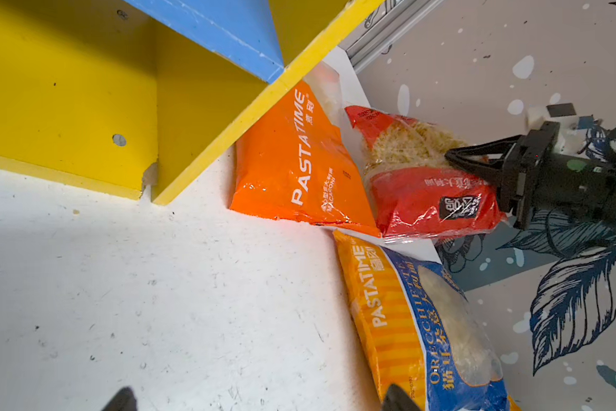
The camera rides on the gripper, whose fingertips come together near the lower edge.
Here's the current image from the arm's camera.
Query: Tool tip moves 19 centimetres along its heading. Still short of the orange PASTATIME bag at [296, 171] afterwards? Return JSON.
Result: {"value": true}
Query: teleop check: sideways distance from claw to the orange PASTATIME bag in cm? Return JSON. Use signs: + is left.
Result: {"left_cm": -4.3}
